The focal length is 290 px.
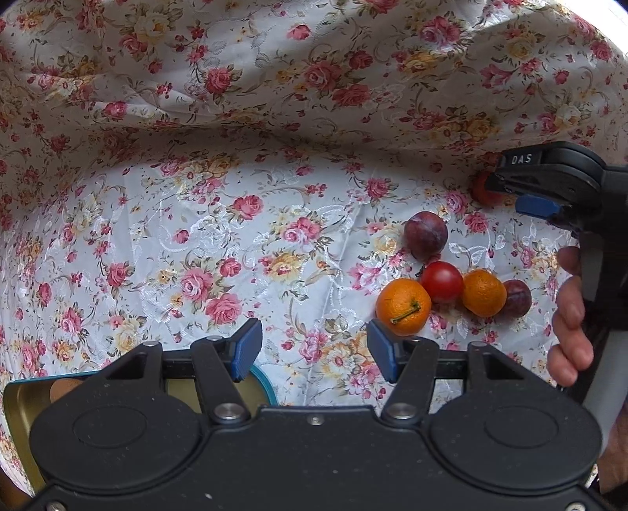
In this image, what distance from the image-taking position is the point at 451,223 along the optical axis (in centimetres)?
26.1

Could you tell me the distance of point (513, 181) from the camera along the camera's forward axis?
0.469ft

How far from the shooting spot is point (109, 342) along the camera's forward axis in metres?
0.20

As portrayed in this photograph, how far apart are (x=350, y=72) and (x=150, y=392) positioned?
0.758 ft

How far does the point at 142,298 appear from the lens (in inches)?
8.61

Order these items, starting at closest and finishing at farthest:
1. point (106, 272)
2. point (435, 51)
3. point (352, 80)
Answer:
point (435, 51) < point (352, 80) < point (106, 272)

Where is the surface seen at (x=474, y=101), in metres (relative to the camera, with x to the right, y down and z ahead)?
(0.130, -0.127, 0.192)

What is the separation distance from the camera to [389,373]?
0.327ft

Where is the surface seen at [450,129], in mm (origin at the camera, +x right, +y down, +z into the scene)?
(119, -113, 226)

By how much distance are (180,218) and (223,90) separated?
117 millimetres

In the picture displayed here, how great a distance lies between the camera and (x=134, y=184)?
24.3cm

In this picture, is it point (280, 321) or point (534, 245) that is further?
point (534, 245)

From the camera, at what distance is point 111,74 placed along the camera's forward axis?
0.589 ft

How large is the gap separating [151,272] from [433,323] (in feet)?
0.81

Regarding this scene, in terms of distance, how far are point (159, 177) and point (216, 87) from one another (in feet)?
0.35

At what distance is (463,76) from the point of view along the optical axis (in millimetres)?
176

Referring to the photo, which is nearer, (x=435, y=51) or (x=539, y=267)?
(x=435, y=51)
